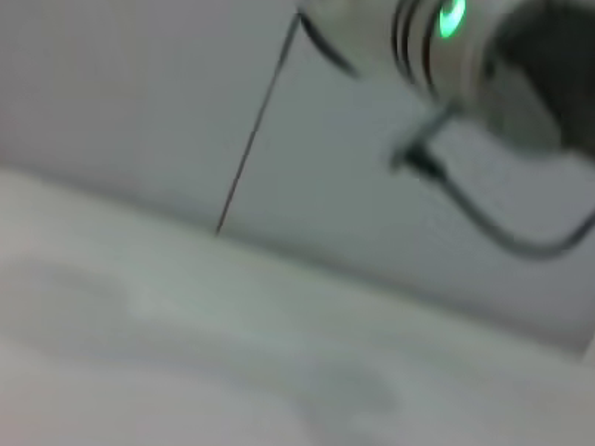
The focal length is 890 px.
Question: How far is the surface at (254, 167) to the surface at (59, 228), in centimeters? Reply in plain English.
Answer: The Euclidean distance from the surface at (254, 167) to the surface at (59, 228) measures 16.1 centimeters.

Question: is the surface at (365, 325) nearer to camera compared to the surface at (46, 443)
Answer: No

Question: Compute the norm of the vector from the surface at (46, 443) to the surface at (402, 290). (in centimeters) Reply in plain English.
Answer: The Euclidean distance from the surface at (46, 443) to the surface at (402, 290) measures 40.7 centimeters.

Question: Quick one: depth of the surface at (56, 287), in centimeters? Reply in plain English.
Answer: The depth of the surface at (56, 287) is 54.3 centimeters.

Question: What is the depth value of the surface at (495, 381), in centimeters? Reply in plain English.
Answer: The camera is separated from the surface at (495, 381) by 67.6 centimeters.

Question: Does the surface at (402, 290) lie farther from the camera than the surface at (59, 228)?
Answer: Yes

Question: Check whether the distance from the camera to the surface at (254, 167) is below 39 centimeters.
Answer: No

